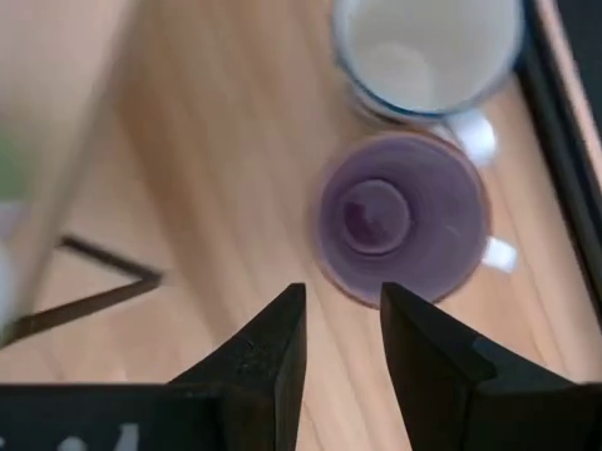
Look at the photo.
From the viewpoint of this photo, the handle at (464, 129) is 8 inches away.
